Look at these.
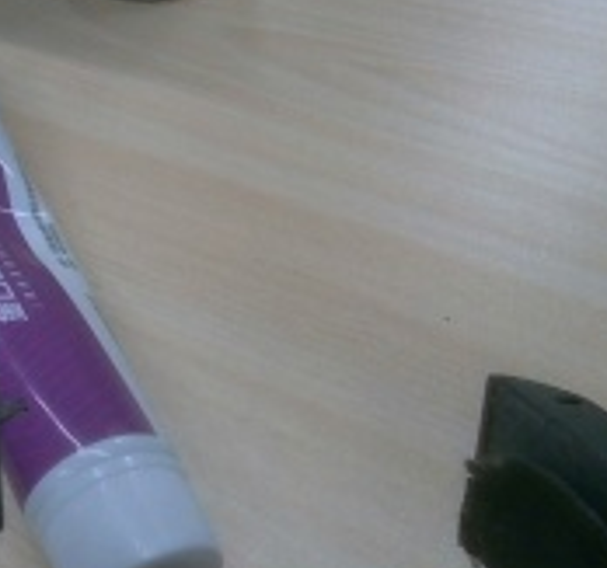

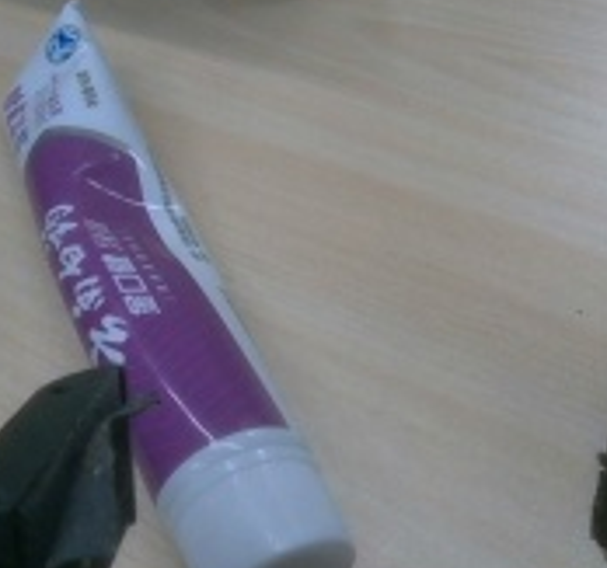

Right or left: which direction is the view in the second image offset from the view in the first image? left
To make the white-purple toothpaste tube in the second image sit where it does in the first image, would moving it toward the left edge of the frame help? yes
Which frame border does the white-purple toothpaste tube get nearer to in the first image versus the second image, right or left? left
